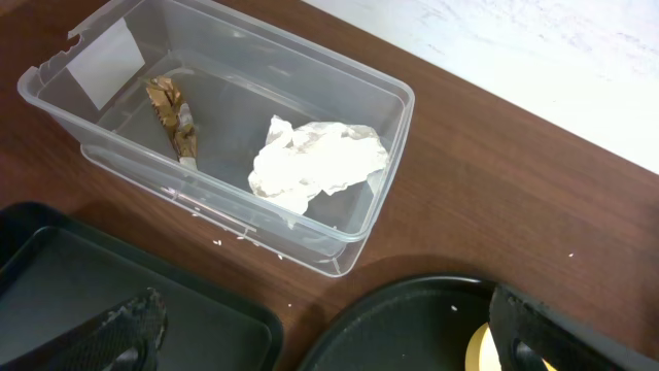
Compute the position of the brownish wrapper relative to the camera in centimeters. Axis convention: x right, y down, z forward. (-18.4, -8.2, 38.1)
